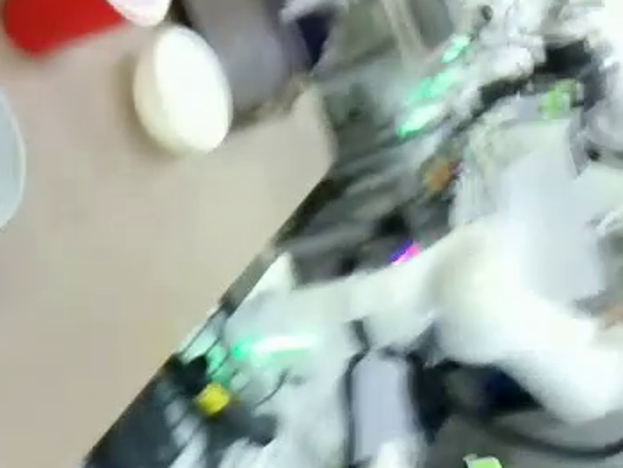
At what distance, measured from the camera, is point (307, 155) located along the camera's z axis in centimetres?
82.2

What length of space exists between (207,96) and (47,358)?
0.881 feet

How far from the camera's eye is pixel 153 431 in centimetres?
65.2

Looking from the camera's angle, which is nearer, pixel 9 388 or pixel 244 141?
pixel 9 388

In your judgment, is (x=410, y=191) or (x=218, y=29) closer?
(x=218, y=29)

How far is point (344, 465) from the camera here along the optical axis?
111.0 centimetres

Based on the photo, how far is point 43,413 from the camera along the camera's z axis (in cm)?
36.0

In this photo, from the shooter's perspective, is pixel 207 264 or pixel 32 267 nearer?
pixel 32 267

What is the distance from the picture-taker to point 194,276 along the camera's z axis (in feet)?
1.78

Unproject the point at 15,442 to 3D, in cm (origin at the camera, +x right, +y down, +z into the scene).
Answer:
(-17.1, 12.2, 33.5)

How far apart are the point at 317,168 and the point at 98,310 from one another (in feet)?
1.53

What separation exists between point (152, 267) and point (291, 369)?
439 mm

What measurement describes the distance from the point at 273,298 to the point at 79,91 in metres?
0.53

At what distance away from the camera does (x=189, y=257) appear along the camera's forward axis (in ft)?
1.78

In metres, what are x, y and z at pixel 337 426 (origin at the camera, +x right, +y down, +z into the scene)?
(0.049, 0.336, 1.099)

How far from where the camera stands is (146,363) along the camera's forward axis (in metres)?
0.46

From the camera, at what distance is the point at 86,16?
1.188ft

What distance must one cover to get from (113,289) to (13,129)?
0.450 ft

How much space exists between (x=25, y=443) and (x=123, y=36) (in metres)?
0.34

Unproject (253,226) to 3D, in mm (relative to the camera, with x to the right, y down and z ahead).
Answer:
(-58, -7, 655)

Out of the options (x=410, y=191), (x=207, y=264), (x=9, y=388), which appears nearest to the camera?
(x=9, y=388)

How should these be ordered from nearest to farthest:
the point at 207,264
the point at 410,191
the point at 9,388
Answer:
the point at 9,388 < the point at 207,264 < the point at 410,191

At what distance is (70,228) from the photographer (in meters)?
0.42
